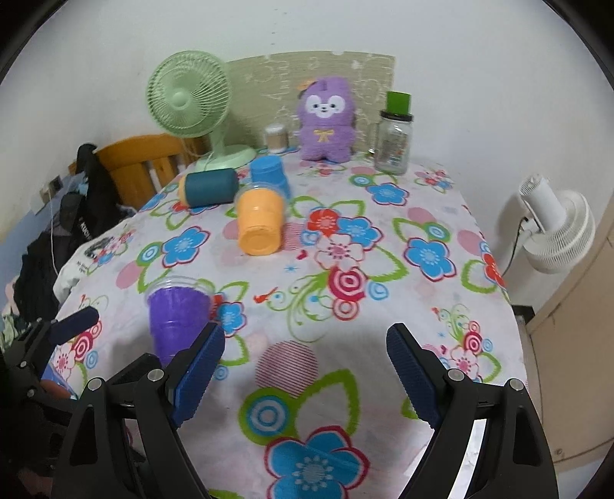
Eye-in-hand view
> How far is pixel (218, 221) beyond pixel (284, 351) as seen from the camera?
0.158 m
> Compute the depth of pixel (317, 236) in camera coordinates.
0.333 m
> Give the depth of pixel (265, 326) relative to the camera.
0.239 m
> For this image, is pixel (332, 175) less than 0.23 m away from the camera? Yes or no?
No
